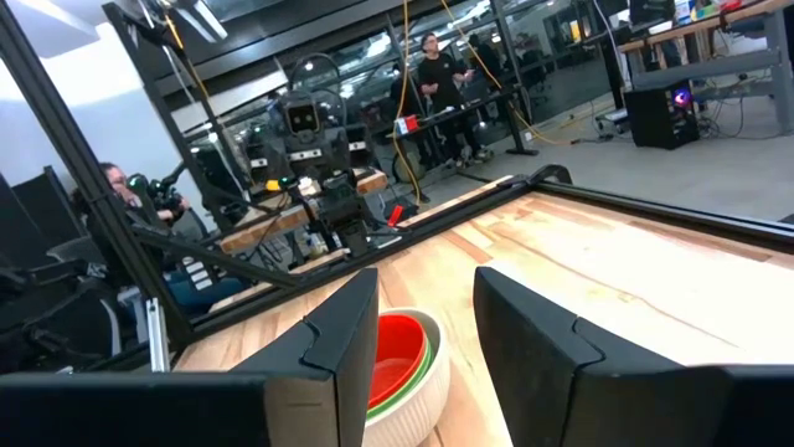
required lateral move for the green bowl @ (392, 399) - Left
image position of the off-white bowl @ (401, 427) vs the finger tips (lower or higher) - Lower
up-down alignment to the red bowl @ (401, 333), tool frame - 7 inches down
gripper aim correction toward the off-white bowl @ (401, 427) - 0 inches to the left, 7 inches down
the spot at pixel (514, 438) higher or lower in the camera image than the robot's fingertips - Lower
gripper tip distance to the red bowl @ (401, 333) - 11 inches
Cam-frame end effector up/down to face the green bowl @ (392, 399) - Down
